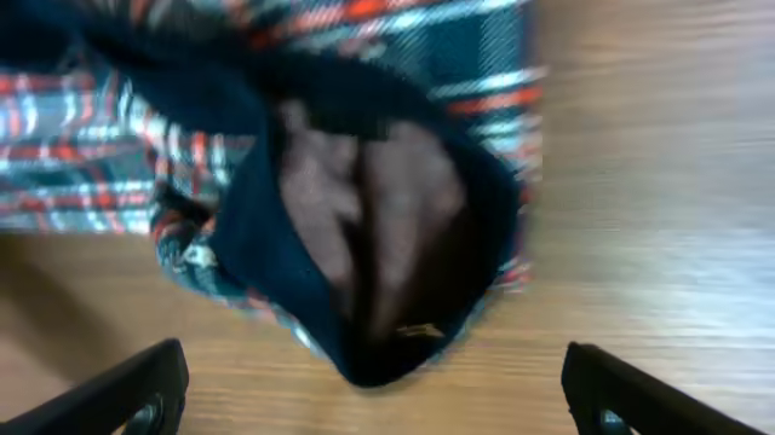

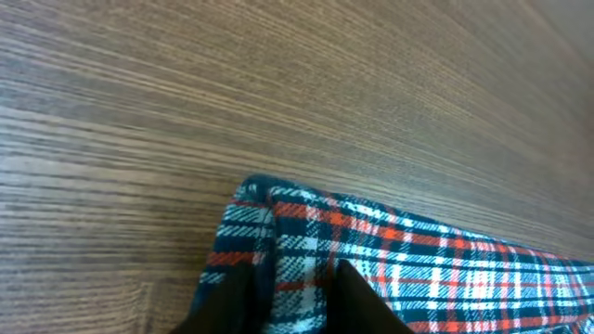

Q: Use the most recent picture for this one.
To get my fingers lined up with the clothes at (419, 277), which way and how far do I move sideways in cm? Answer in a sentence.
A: The lateral move that lines the hand up with the clothes at (419, 277) is 5.9 cm to the right.
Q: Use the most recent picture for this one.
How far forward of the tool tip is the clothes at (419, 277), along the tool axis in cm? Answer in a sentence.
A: Measured along the approach axis, the fingertips are short of the clothes at (419, 277) by 3.5 cm.
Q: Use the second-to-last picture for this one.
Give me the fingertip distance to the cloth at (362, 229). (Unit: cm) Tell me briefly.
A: Distance from the fingertips to the cloth at (362, 229): 8.5 cm.
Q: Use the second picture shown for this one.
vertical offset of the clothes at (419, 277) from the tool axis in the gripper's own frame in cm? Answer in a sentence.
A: On the wrist cam picture, the clothes at (419, 277) are away from where the fingers aim, vertically, by 3.8 cm down.
